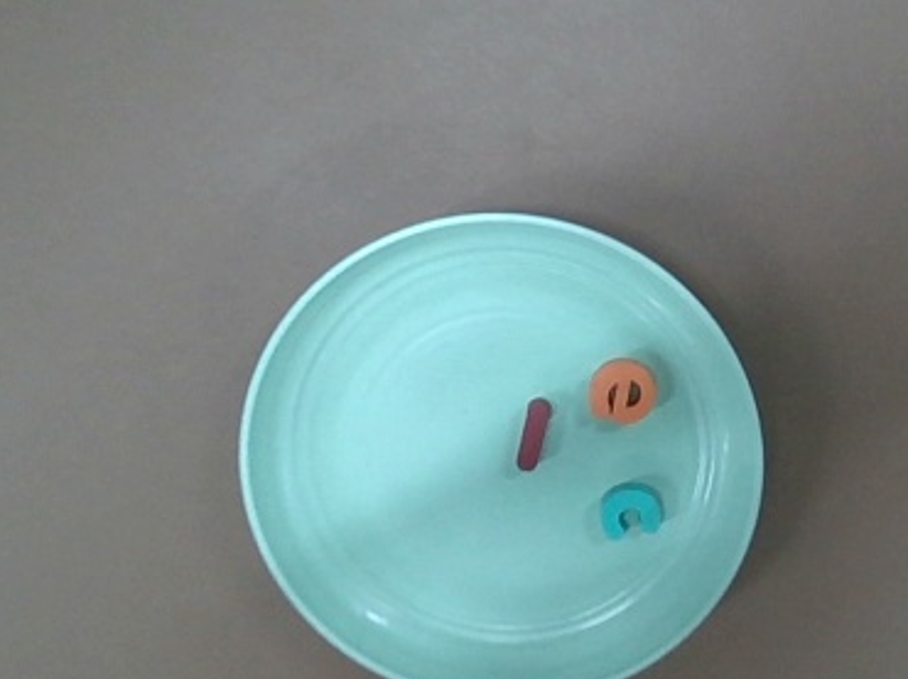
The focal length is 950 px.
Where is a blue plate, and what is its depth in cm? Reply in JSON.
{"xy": [465, 572], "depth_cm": 39.3}
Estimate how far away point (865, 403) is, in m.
0.38
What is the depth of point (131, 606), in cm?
39.9
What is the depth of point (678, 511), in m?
0.39
